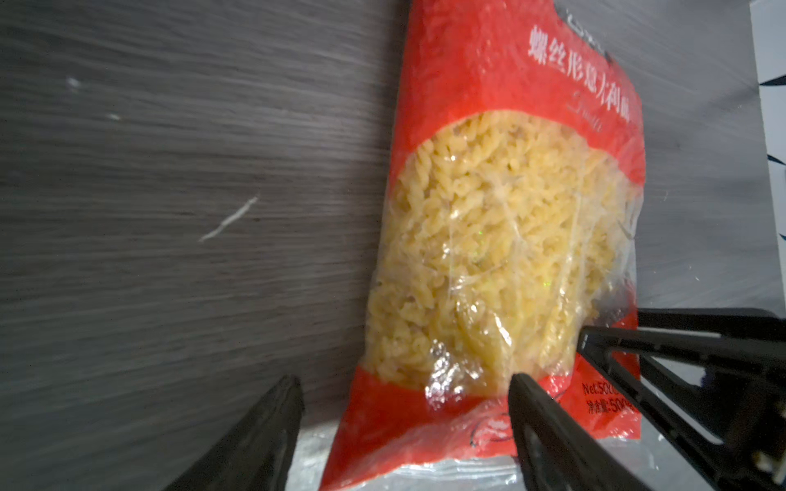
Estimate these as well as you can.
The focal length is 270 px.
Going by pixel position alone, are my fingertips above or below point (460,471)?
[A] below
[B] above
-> B
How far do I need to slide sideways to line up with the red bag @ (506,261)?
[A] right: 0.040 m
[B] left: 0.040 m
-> A
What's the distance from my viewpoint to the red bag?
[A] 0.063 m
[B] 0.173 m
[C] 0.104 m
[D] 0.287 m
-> C
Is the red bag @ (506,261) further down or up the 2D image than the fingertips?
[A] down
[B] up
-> B
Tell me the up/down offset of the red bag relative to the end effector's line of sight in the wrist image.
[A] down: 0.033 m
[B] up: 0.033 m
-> B
